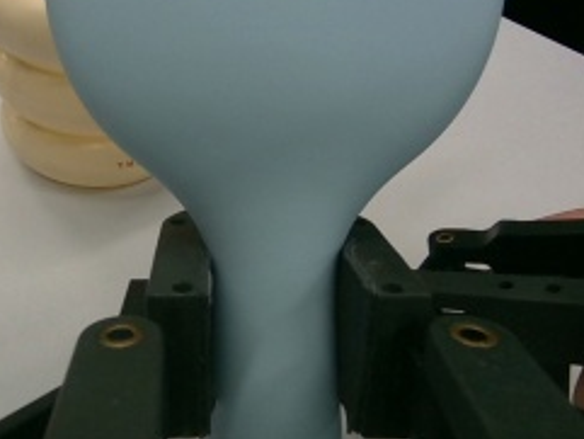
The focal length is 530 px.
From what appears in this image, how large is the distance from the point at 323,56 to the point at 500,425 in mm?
50

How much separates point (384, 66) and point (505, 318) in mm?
82

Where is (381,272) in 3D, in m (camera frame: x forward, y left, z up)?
(0.082, -0.013, -0.008)

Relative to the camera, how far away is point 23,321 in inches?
7.89

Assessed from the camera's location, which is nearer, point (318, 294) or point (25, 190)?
point (318, 294)

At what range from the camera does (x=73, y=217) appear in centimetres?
24.4

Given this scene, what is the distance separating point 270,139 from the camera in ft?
0.255

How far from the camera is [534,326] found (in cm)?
13.1

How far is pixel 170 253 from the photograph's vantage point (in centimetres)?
8.6

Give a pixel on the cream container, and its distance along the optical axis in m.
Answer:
[39,95], 0.213 m

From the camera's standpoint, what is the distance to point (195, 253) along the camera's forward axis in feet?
0.286

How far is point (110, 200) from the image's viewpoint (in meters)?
0.257

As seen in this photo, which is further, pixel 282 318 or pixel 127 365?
pixel 282 318

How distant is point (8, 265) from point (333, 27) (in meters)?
0.200

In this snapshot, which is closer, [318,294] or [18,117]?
[318,294]

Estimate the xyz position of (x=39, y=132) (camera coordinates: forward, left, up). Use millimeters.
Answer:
(232, 118, 41)

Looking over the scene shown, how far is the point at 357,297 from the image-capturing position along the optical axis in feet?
0.268

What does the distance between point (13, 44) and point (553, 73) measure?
1.368 feet
